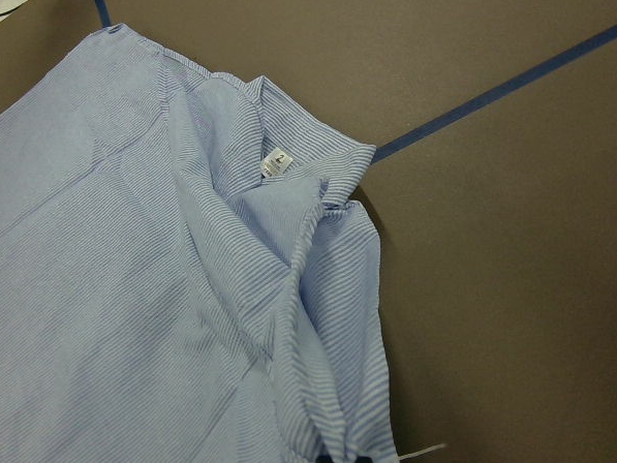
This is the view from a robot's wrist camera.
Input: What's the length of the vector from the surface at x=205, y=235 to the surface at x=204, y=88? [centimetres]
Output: 16.4
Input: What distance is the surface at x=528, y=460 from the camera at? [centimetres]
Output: 26.3
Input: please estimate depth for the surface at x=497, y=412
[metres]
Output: 0.275
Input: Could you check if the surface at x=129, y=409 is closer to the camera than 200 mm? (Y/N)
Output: N
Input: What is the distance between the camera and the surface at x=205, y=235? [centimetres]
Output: 33.5
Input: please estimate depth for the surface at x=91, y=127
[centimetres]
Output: 45.0
